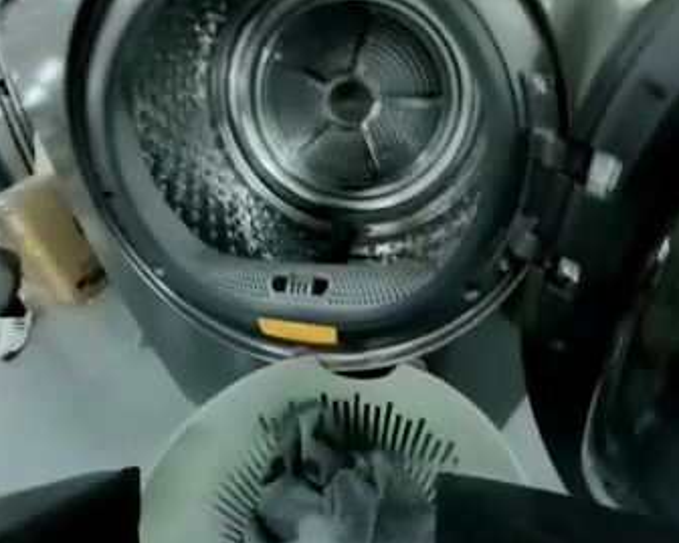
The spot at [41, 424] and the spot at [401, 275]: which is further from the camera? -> The spot at [41, 424], I'd say.
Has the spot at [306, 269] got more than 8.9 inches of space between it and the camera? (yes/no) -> yes
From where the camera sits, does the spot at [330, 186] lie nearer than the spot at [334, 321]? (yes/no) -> no
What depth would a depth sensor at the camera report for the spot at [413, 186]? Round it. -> It's 27 inches away.
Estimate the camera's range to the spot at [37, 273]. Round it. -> 33 inches from the camera.
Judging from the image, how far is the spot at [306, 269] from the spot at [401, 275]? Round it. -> Around 4 inches, point to point.
